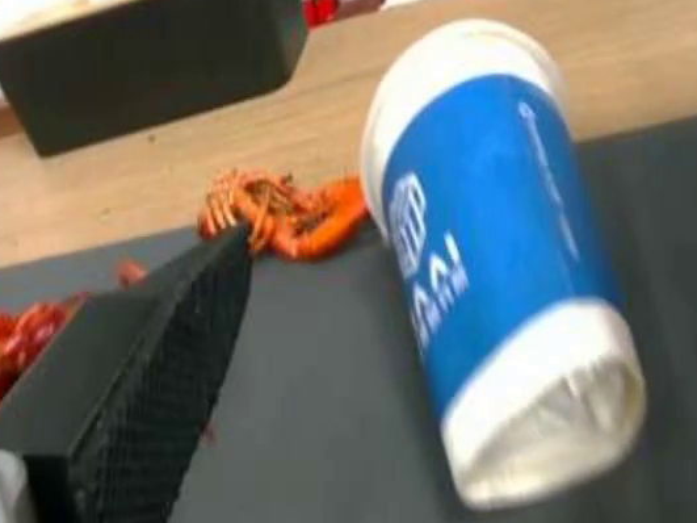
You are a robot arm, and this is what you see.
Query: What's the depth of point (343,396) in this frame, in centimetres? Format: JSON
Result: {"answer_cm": 26.9}
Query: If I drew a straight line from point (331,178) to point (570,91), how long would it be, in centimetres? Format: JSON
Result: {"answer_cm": 15.3}
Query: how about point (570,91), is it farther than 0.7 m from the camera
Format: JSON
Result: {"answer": false}
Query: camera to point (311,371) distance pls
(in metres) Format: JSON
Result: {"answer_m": 0.287}
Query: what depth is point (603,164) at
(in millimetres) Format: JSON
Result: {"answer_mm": 311}
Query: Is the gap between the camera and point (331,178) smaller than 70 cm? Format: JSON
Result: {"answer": true}
